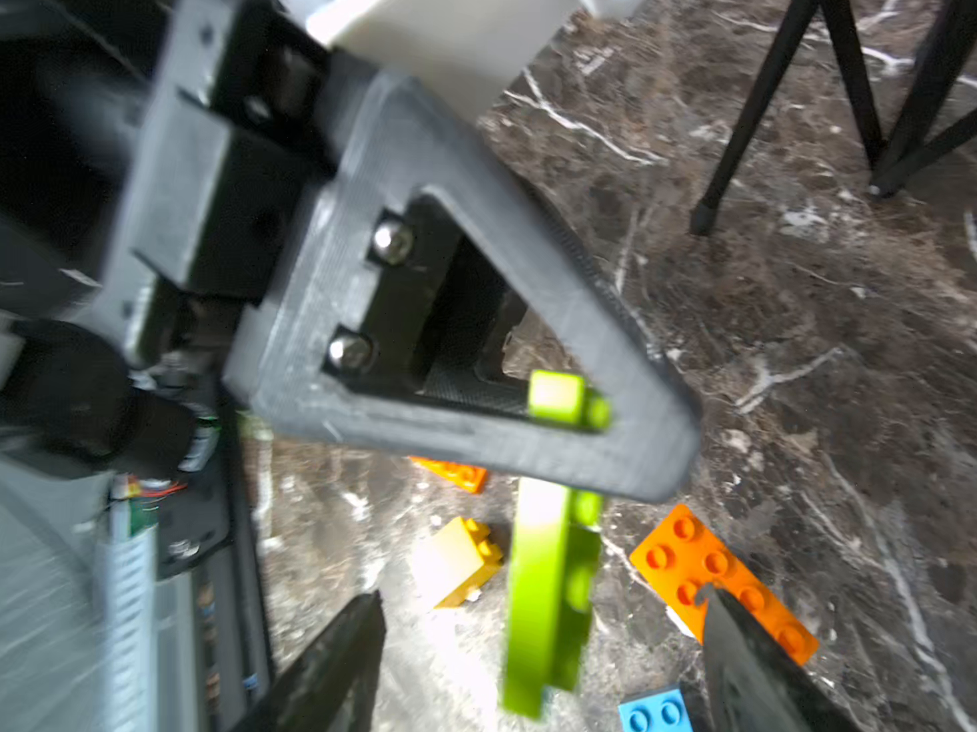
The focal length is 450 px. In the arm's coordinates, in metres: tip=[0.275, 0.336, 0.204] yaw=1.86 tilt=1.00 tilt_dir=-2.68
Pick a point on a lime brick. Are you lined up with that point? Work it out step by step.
Lime brick: at (548, 592)
Spot straight below the gripper: (536, 614)
Gap right in the image ≈ 0.005 m
Gap up in the image ≈ 0.003 m
Image right, in the arm's axes = (cos(yaw), sin(yaw)) = (cos(1.86), sin(1.86)) = (-0.285, 0.958)
Image up, in the arm's axes = (-sin(yaw), cos(yaw)) = (-0.958, -0.285)
Move = gap right · image right + gap up · image up = 0.005 · (-0.285, 0.958) + 0.003 · (-0.958, -0.285) = (-0.004, 0.004) m
New position = tip + move = (0.275, 0.336) + (-0.004, 0.004) = (0.271, 0.340) m
Distance to move = √((-0.004)² + 0.004²) = 0.006 m
Lined up (within 0.02 m)? 0.006 < 0.02, so yes
